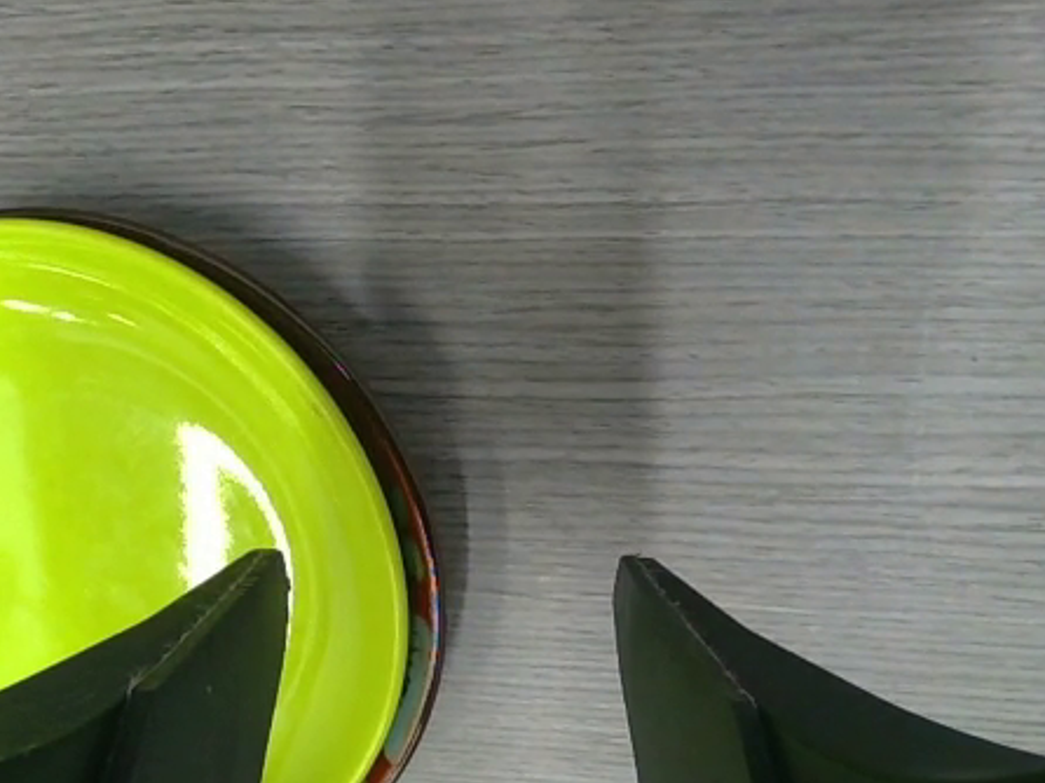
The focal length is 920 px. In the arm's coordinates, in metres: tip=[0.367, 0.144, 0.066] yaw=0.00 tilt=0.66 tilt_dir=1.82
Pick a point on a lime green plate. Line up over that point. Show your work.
Lime green plate: at (24, 427)
Where the gripper would land: (492, 494)
Gap right in the picture ≈ -0.100 m
Gap up in the picture ≈ 0.013 m
Picture right, in the arm's axes = (cos(yaw), sin(yaw)) = (cos(0.00), sin(0.00)) = (1.000, 0.000)
Picture up, in the arm's axes = (-sin(yaw), cos(yaw)) = (0.000, 1.000)
Move = gap right × picture right + gap up × picture up = -0.100 × (1.000, 0.000) + 0.013 × (0.000, 1.000) = (-0.100, 0.013) m
Goal = tip + move = (0.367, 0.144) + (-0.100, 0.013) = (0.267, 0.157) m
Length of the move = √((-0.100)² + 0.013²) = 0.101 m
Lined up before moving (within 0.02 m)? 0.101 ≥ 0.02, so no
